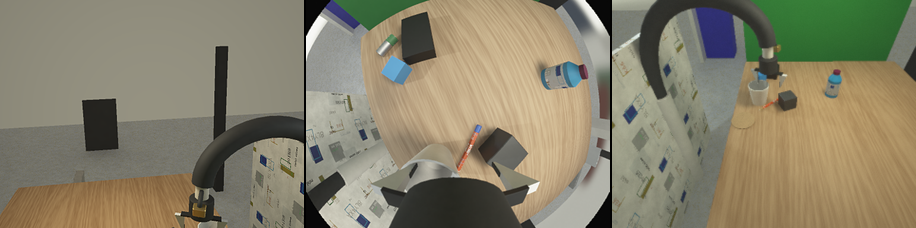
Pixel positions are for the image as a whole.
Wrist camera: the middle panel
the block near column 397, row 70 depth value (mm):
147
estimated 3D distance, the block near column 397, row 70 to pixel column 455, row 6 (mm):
225
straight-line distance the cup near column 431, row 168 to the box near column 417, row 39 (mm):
251
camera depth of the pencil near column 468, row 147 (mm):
194
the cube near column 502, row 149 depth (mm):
146
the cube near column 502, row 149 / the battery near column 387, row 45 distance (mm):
293
